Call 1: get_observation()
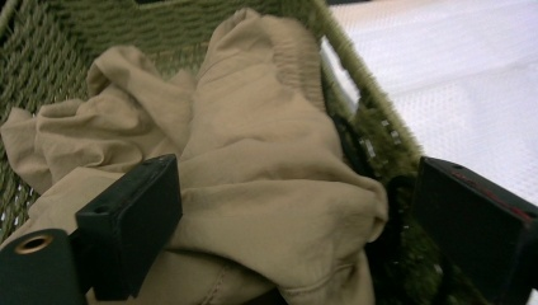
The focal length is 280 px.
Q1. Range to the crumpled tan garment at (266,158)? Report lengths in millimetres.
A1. 125

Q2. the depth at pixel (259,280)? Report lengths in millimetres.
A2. 109

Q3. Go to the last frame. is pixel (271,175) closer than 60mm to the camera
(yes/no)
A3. No

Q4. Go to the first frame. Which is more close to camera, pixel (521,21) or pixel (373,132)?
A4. pixel (373,132)

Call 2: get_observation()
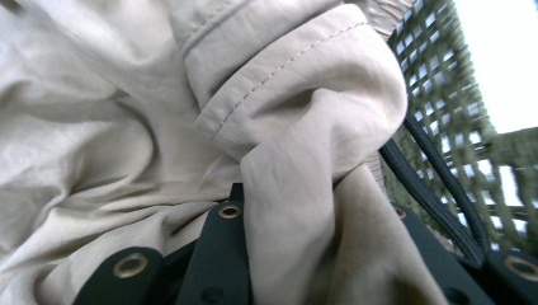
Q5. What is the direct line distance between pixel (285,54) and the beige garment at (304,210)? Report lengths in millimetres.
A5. 43

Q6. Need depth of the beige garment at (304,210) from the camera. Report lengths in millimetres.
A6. 67

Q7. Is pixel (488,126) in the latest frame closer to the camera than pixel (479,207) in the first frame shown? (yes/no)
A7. No

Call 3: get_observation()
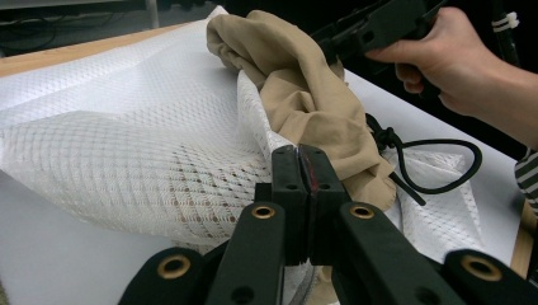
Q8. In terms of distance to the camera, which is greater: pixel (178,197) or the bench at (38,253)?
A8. bench at (38,253)

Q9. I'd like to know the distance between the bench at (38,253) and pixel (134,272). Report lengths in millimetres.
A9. 67

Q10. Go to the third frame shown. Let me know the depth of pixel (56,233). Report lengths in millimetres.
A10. 201

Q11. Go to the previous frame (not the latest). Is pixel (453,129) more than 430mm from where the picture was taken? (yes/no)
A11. No

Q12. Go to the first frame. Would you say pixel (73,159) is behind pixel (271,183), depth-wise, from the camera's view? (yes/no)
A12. Yes

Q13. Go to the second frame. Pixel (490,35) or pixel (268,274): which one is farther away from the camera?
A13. pixel (490,35)

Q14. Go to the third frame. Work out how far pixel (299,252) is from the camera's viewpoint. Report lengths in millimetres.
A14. 80

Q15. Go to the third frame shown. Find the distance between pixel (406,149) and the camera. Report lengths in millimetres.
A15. 337

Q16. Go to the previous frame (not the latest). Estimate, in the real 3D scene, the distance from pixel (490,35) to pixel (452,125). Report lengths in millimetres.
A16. 80

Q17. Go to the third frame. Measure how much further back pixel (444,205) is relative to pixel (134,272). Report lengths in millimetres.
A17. 94

